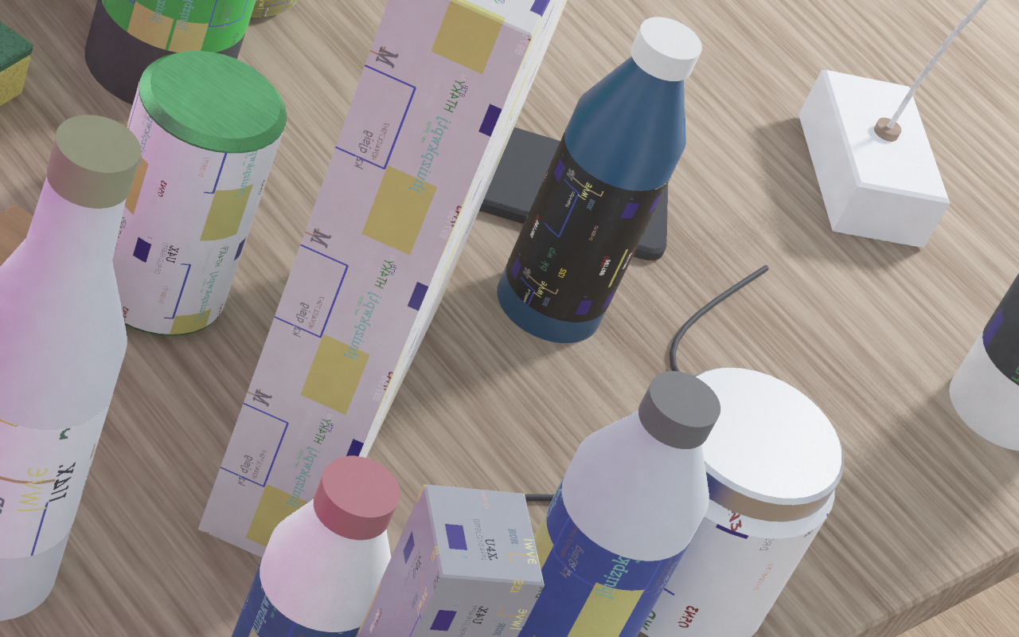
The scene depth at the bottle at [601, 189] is 1.148 meters.
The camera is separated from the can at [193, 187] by 1.064 meters.
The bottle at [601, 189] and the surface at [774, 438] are 0.163 meters apart.
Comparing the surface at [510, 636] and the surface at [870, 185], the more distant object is the surface at [870, 185].
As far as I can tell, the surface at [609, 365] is 1.215 meters from the camera.
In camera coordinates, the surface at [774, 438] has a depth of 1.053 meters.
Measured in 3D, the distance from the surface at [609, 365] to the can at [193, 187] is 0.253 meters.
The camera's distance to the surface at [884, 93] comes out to 1.399 meters.
